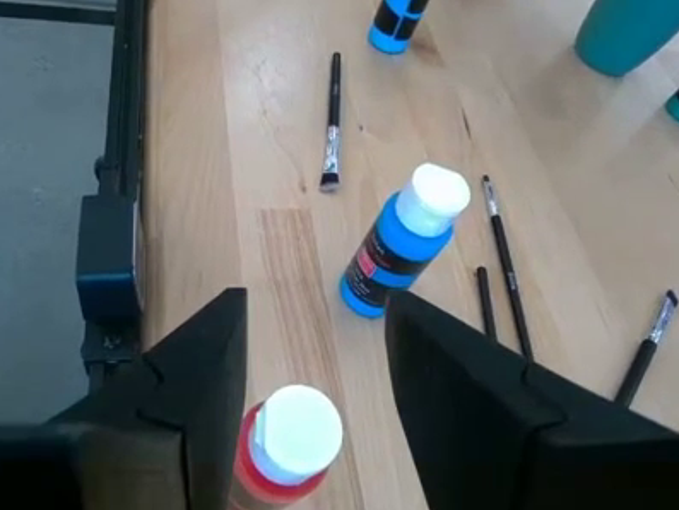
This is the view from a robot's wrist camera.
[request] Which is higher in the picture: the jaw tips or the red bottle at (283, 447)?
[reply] the jaw tips
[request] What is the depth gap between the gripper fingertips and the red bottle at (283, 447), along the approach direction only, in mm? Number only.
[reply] 36
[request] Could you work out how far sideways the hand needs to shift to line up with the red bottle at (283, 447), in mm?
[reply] 7 to the left
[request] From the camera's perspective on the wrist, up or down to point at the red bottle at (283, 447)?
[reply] down
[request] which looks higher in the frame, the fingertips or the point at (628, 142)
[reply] the point at (628, 142)
